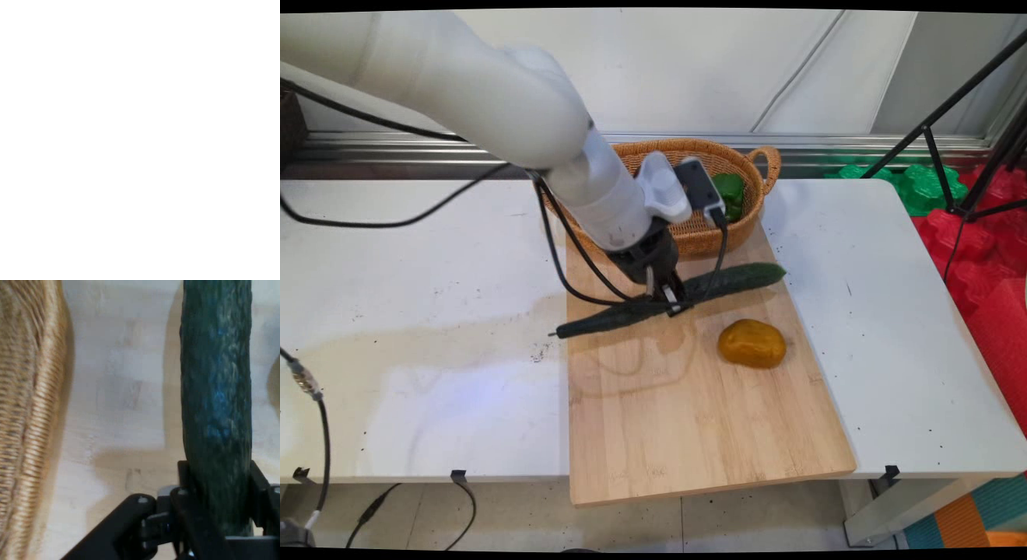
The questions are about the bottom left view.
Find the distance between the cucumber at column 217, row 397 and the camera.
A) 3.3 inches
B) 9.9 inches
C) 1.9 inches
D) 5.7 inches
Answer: D
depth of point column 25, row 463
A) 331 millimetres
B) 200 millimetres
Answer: B
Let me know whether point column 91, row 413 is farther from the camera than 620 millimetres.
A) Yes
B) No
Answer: B
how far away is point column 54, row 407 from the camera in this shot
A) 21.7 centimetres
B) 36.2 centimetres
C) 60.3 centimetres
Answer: A
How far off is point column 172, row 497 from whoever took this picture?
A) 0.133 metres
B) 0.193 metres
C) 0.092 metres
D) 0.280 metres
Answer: A
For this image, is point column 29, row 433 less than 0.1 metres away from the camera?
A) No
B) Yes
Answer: A
